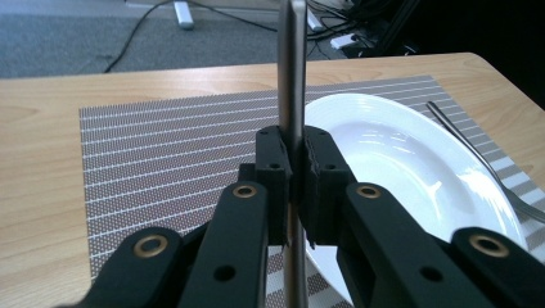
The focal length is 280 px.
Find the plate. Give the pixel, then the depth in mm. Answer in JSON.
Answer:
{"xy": [397, 159], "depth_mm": 274}

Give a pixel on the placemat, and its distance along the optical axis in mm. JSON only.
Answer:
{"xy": [167, 148], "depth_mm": 231}

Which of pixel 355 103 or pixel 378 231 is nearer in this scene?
pixel 378 231

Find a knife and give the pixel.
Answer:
[292, 77]

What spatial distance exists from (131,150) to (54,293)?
10.5 centimetres

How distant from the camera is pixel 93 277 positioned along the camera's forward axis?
16.6cm

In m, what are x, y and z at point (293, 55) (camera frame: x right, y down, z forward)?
(0.007, -0.031, 0.086)

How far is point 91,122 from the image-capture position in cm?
22.8

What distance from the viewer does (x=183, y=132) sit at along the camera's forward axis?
24.4cm

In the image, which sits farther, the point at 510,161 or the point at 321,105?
the point at 510,161

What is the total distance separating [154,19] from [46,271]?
145.7 centimetres

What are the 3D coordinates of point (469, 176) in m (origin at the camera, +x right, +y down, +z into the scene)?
(0.181, 0.021, 0.254)

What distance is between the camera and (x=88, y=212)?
7.36 inches

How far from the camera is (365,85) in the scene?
355mm

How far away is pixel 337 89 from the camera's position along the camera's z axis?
0.336 meters

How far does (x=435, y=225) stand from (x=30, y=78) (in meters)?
0.373

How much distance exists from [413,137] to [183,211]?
0.729 feet

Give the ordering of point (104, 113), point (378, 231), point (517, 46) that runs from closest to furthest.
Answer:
1. point (378, 231)
2. point (104, 113)
3. point (517, 46)

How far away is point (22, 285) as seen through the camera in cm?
15.7

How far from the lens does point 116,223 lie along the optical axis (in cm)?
18.8
